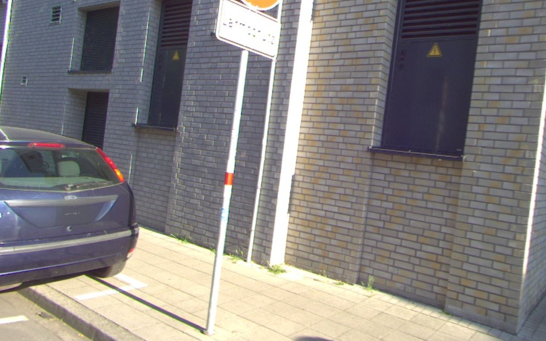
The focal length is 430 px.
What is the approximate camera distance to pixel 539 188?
14.0ft

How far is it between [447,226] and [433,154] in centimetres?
82

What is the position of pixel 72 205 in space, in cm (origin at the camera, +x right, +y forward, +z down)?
(-169, 394, 29)

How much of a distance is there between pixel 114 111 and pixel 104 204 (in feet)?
15.1

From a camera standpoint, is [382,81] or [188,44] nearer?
[382,81]

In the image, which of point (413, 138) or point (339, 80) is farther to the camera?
point (339, 80)

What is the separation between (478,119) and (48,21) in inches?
382

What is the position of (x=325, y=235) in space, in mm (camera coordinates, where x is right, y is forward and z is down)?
(701, 5638, 815)

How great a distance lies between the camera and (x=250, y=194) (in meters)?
6.13

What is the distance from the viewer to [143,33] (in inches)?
315

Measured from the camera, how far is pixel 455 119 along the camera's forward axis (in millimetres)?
4791

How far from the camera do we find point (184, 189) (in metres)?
7.01

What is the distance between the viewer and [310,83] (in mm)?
5953

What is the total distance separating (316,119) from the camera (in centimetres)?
584

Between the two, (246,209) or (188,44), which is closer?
(246,209)

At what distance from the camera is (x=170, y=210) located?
719 cm

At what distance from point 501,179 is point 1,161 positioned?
15.1 feet

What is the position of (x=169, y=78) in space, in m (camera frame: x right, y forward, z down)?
(-1.77, 7.84, -1.55)

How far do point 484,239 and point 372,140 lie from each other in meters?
1.74

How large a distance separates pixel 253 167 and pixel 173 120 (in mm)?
2238

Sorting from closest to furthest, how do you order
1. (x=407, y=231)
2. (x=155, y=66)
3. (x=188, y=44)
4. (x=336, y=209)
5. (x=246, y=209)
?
(x=407, y=231), (x=336, y=209), (x=246, y=209), (x=188, y=44), (x=155, y=66)

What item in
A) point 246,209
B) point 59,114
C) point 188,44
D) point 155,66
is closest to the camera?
point 246,209

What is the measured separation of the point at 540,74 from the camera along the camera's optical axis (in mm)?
4079
